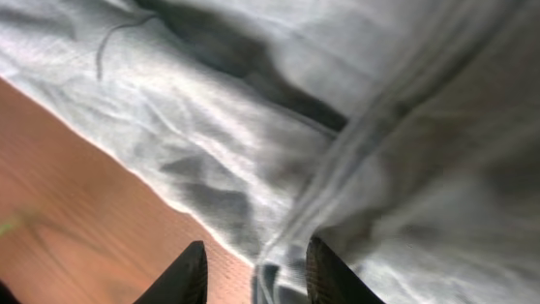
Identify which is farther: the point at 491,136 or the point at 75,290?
the point at 75,290

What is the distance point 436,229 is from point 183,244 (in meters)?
0.125

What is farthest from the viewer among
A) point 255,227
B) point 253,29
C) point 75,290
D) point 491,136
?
point 75,290

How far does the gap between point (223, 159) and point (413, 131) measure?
0.219ft

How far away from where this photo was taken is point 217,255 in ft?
0.524

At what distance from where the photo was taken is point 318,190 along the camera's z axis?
105mm

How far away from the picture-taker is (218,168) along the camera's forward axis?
126 mm

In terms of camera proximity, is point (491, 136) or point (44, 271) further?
point (44, 271)

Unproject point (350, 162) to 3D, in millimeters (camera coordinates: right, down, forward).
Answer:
(25, 3, 97)

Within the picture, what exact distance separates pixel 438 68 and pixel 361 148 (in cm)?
2.9

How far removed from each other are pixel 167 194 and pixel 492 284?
121 mm

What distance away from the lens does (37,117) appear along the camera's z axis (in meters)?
0.183

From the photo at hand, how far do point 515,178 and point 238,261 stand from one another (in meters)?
0.116

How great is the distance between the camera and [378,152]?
9.3 centimetres

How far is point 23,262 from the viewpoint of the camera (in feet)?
0.929

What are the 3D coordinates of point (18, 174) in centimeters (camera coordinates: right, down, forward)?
(-18.5, 1.7, 22.1)

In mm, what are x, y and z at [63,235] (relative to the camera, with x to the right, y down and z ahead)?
(-155, 63, 227)

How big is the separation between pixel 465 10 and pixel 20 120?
23.7cm

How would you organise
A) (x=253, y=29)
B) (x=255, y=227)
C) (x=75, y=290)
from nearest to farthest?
(x=253, y=29) → (x=255, y=227) → (x=75, y=290)

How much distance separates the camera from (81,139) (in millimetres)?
172

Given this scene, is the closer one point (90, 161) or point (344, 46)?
point (344, 46)

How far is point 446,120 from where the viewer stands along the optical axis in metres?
0.084

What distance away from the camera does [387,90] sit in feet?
0.294
